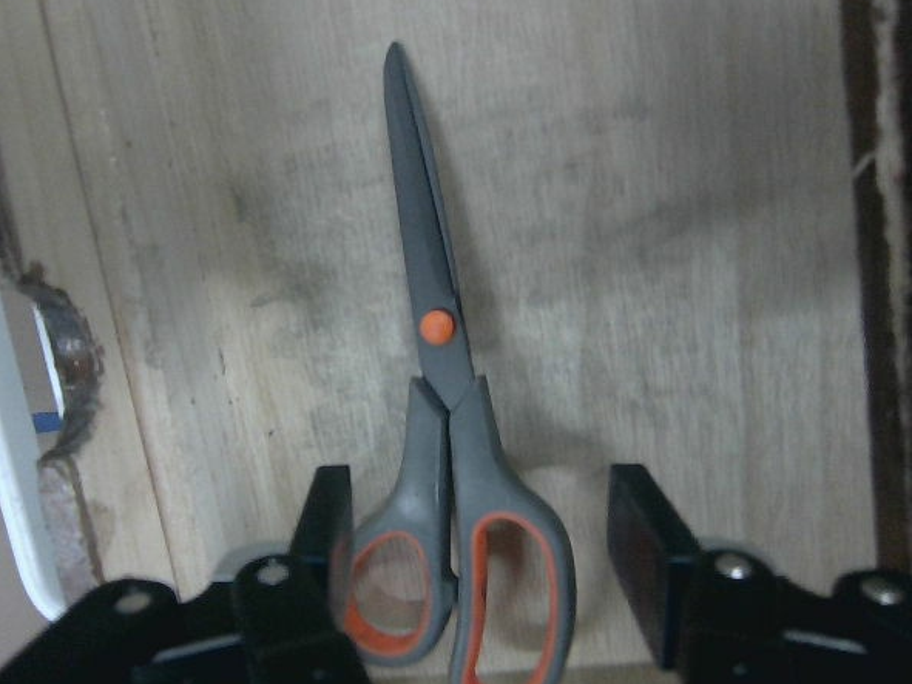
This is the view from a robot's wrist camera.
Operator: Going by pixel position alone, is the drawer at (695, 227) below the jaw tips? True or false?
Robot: false
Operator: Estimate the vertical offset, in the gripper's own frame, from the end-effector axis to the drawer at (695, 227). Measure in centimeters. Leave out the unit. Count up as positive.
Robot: 5
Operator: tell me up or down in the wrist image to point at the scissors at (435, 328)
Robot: up
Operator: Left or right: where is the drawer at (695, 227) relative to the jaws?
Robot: right
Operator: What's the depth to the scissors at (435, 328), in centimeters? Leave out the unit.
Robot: 21
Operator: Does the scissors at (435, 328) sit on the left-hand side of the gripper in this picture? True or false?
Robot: true
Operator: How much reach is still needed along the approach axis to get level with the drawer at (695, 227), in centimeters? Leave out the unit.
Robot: 6
